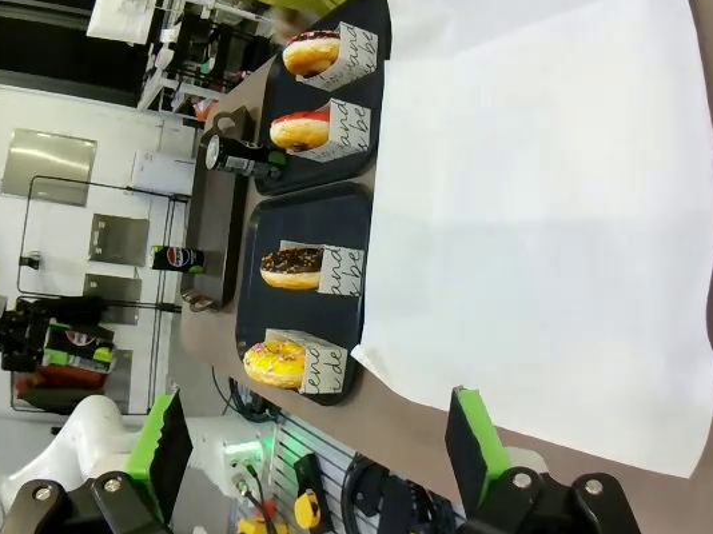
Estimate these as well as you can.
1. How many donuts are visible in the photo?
Four donuts.
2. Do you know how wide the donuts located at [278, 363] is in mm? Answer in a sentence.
I'd estimate 54 millimeters.
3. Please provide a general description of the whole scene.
The photo appears sideways and shows a table with donuts in printed paper holders on dark trays, beside a large white sheet. Dark drink cans and a brown tray with handles are also present. Black and green gripper fingers are visible at the edge, with a white wall and various equipment in the background.
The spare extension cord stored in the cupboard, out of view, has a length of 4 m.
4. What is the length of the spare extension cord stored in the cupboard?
The spare extension cord has a length of 4 m.
